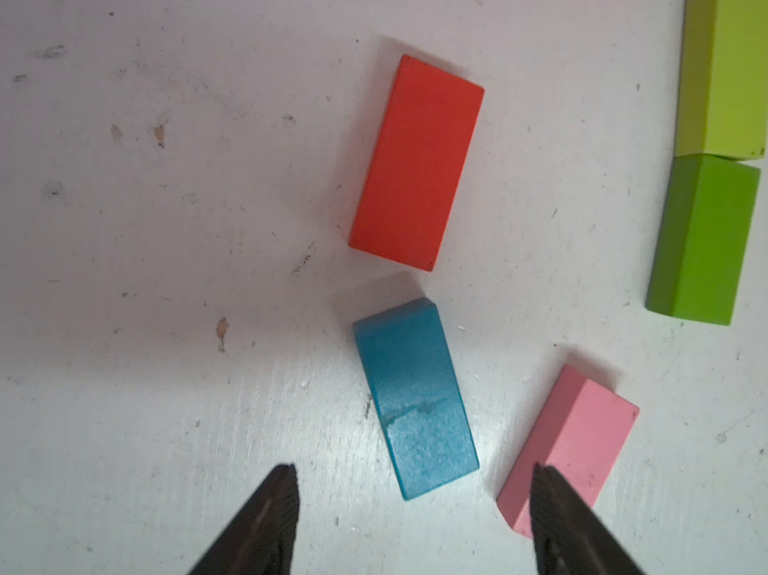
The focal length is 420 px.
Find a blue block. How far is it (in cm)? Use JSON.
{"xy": [397, 337], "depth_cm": 13.9}
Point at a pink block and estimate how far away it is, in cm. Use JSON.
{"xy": [583, 425], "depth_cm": 15.6}
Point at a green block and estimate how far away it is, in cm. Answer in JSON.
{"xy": [711, 186], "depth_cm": 16.0}
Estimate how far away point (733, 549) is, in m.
0.195
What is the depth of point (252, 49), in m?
0.135
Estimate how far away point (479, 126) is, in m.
0.153
